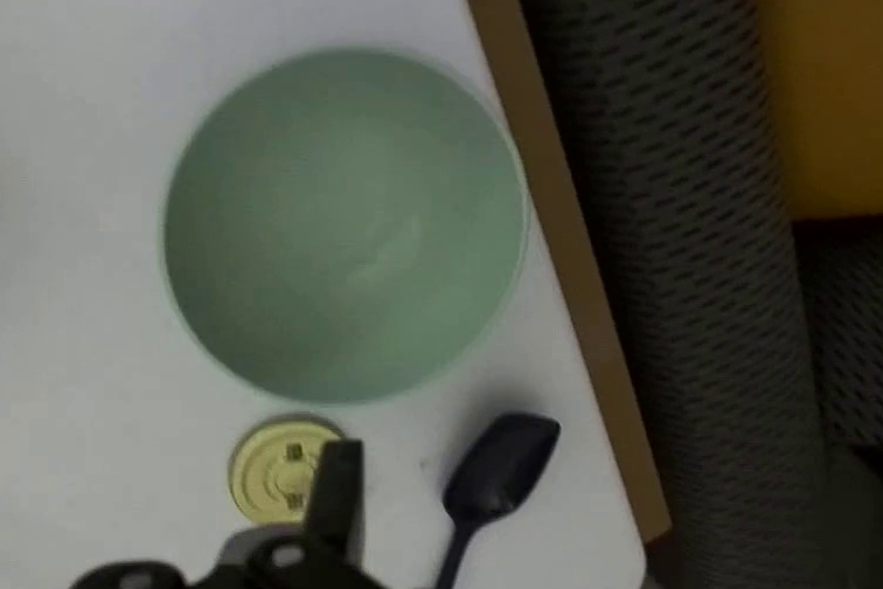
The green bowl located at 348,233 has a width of 146 millimeters.
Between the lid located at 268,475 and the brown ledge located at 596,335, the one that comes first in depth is the lid.
